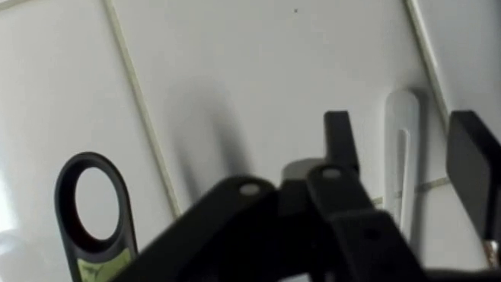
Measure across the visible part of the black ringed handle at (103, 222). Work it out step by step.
Physical size ≈ 2.3 cm
Opposite edges: (60, 233), (132, 216)
Size in the image = √((132 - 60)² + (233 - 216)²) = 74 px
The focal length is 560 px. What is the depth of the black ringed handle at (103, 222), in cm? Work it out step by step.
Distance from the camera = focal length · physical size / size in the image = 560 · 2.3 / 74 = 17.4 cm
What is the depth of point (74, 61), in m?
0.209
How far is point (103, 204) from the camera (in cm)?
18.4
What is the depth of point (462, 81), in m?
0.198
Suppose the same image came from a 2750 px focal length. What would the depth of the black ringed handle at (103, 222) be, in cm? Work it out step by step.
Distance from the camera = focal length · physical size / size in the image = 2750 · 2.3 / 74 = 85.5 cm
